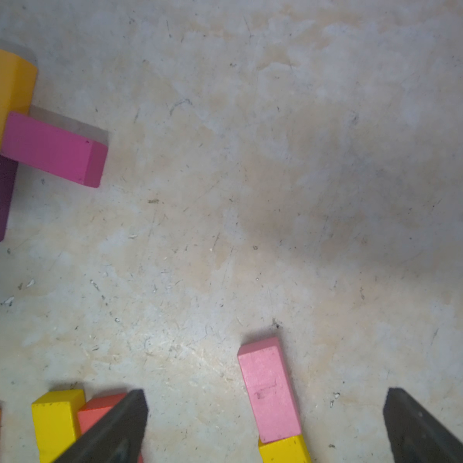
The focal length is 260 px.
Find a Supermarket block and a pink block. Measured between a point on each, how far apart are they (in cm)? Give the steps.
Supermarket block: pixel (3, 76), depth ~ 16.2 cm
Pink block: pixel (37, 143), depth ~ 16.5 cm
Gap in the image plane ~ 4.2 cm
Depth gap = 16.5 - 16.2 = 0.3 cm
Total distance = sqrt(gap in the image plane**2 + depth gap**2) = sqrt(4.2**2 + 0.3**2) = 4.2 cm
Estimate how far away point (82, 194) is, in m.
0.181
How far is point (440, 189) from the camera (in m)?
0.169
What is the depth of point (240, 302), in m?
0.182
